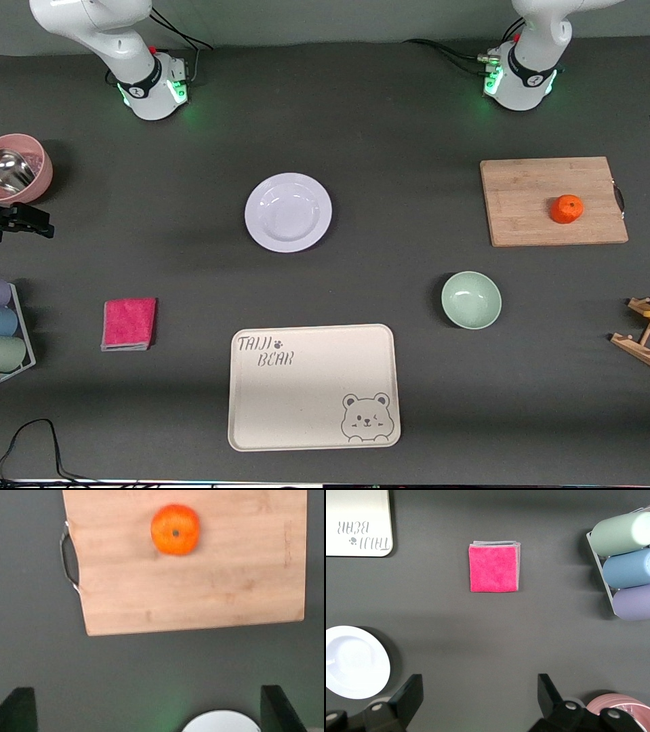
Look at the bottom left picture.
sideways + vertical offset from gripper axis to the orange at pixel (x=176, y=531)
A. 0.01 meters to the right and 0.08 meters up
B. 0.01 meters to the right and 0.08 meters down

A

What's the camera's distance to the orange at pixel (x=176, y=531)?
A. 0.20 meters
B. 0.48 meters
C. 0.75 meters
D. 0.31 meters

B

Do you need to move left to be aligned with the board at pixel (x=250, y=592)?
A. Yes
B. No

B

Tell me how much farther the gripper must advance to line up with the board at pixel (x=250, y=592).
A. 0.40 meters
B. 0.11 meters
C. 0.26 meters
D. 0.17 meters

A

